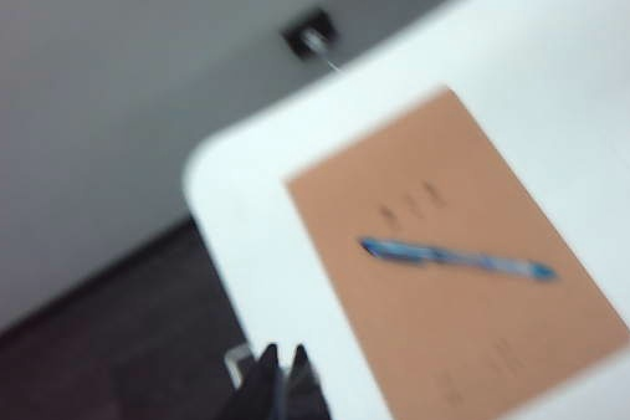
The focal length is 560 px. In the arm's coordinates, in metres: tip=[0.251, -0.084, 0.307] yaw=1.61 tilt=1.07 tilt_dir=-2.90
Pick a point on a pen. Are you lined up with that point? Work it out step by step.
Pen: pixel (390, 250)
Going straight down, the gripper lands: below the picture
Gap right in the picture ≈ -0.070 m
Gap up in the picture ≈ 0.144 m
Picture right, in the arm's axes = (cos(yaw), sin(yaw)) = (cos(1.61), sin(1.61)) = (-0.039, 0.999)
Picture up, in the arm's axes = (-sin(yaw), cos(yaw)) = (-0.999, -0.039)
Move = gap right × picture right + gap up × picture up = -0.070 × (-0.039, 0.999) + 0.144 × (-0.999, -0.039) = (-0.141, -0.076) m
Target = tip + move = (0.251, -0.084) + (-0.141, -0.076) = (0.110, -0.160) m
Distance to move = √((-0.141)² + (-0.076)²) = 0.160 m
Lined up (within 0.02 m)? 0.160 ≥ 0.02, so no
